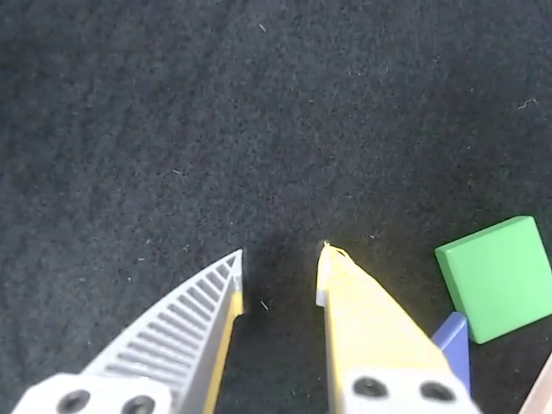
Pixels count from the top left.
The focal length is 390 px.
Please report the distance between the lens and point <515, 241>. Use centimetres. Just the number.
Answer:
13.4
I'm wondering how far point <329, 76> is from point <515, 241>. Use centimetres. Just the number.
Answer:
8.5
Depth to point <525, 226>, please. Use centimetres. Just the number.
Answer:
13.4
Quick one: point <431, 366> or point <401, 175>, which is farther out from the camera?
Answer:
point <401, 175>
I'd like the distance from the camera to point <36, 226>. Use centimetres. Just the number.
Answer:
13.1
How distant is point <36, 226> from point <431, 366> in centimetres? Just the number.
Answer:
12.3
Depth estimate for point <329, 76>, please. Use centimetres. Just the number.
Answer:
13.8
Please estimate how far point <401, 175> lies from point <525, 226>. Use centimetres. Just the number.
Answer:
4.4
